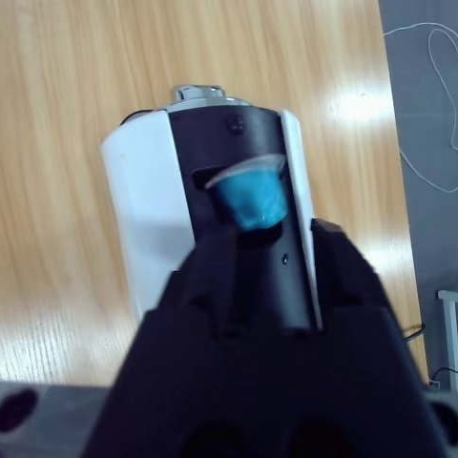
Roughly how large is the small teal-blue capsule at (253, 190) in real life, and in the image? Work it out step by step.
True size ≈ 3.0 cm
Endpoints: (240, 163), (271, 226)
Size in the image = √((271 − 240)² + (226 − 163)²) = 70 px
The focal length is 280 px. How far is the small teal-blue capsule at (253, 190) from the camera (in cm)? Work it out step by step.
Distance = focal length × true size / size in the image = 280 × 3.0 / 70 = 12.0 cm
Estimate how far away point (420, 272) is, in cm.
153.6
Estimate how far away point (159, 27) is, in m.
0.30
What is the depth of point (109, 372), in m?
0.29
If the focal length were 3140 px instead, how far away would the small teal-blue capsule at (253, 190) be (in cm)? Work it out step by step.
Distance = focal length × true size / size in the image = 3140 × 3.0 / 70 = 134.6 cm
